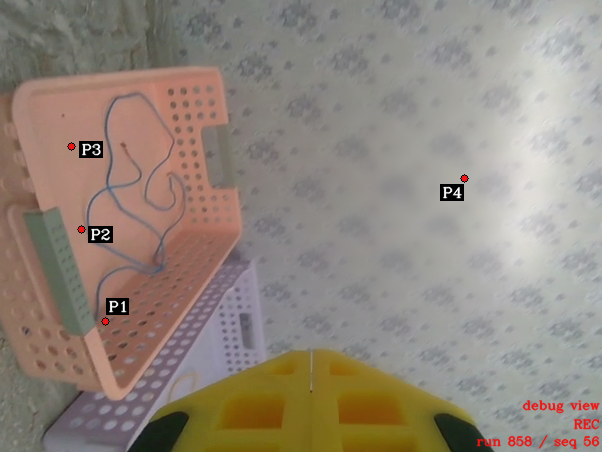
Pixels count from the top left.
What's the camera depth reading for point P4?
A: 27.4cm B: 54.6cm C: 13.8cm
B
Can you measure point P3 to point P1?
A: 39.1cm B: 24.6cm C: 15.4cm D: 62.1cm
C
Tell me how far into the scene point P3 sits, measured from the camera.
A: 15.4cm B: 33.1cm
B
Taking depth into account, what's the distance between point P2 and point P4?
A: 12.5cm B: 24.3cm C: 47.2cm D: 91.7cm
C
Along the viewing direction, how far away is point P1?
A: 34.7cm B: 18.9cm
A
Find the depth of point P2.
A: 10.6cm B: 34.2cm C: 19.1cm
B
